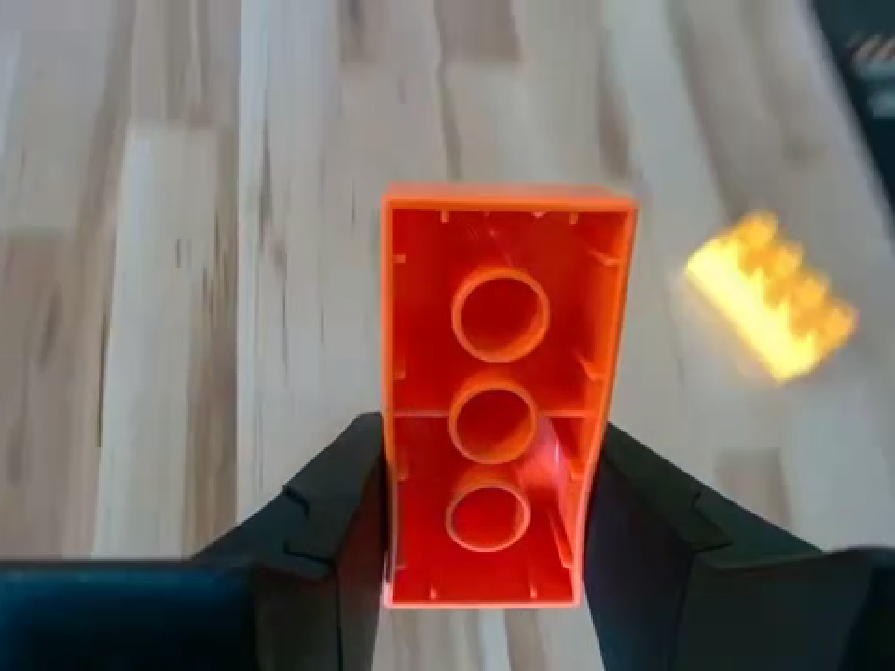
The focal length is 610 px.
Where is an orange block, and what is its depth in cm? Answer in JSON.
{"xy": [504, 254], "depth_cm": 8.3}
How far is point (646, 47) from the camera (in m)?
0.302
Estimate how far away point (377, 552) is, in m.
0.085
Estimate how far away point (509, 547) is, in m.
0.098
